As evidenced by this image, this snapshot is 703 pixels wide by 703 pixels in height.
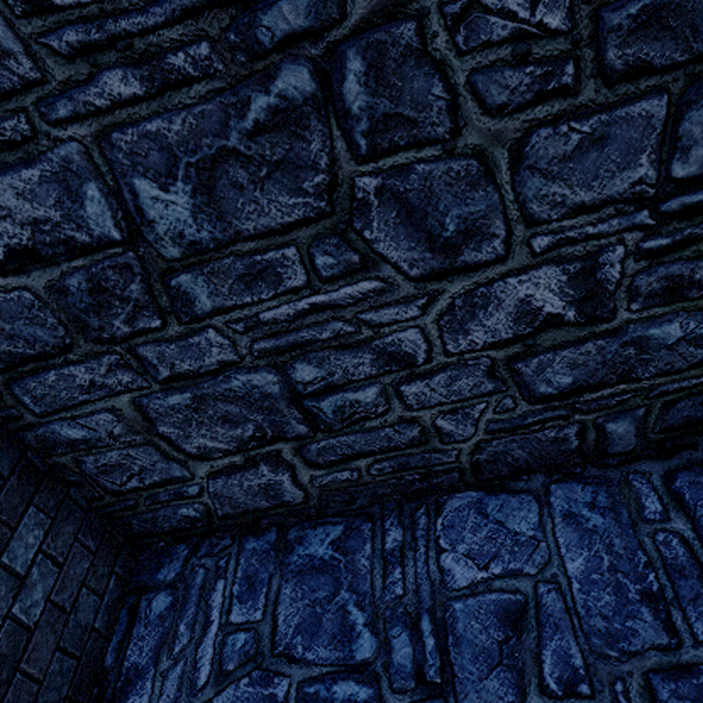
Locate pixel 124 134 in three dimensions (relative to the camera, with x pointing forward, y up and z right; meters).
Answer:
(2.10, 0.77, -0.82)

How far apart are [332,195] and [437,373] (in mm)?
1018

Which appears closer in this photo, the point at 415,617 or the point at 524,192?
the point at 524,192

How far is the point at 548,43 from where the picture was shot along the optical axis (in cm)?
191

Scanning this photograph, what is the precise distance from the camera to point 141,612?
327 cm

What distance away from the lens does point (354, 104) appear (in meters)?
2.03

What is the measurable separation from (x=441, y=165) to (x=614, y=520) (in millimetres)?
2024

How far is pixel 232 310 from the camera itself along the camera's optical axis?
2.53 meters

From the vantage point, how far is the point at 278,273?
2415mm

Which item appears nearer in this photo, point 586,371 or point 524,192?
point 524,192

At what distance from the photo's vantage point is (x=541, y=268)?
2.38m

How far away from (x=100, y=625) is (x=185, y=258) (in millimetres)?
2313

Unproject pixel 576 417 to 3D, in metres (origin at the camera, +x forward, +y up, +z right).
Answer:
(2.89, -0.37, 1.23)

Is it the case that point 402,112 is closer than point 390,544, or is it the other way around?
point 402,112

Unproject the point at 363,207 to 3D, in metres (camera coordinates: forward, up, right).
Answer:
(2.24, 0.56, 0.05)

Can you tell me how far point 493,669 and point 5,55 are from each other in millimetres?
3081

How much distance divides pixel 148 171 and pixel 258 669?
2446mm

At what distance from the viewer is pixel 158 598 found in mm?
3313

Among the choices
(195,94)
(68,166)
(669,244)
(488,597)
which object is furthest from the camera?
(488,597)

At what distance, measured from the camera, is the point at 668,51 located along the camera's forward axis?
1.91 m

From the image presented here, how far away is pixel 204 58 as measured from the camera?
196cm

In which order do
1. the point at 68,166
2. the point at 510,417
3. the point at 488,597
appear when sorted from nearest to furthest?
the point at 68,166
the point at 488,597
the point at 510,417

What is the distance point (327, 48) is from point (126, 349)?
5.23ft
